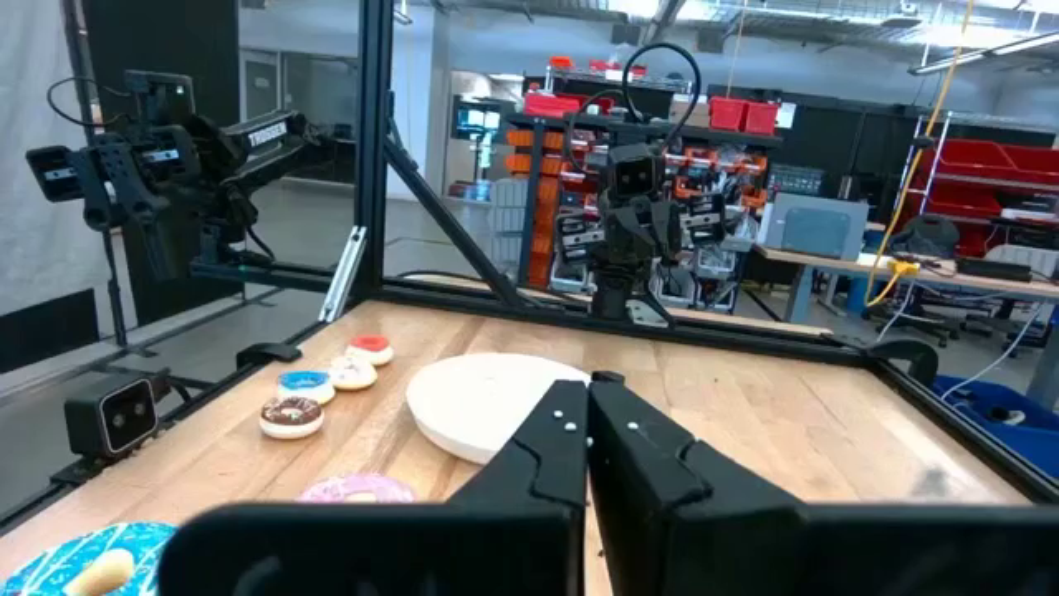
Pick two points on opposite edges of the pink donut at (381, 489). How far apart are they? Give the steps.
Real size ≈ 6.1 cm
Edges: (310, 488), (409, 488)
Size in pixels = 409 - 310 = 99 px
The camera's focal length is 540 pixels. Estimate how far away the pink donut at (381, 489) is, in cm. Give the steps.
Distance from the camera = focal length * real size / size in pixels = 540 * 6.1 / 99 = 33.3 cm
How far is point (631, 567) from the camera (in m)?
0.074
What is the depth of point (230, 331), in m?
2.668
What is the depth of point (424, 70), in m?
4.829
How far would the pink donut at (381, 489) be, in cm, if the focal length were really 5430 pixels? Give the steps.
Distance from the camera = focal length * real size / size in pixels = 5430 * 6.1 / 99 = 334.6 cm
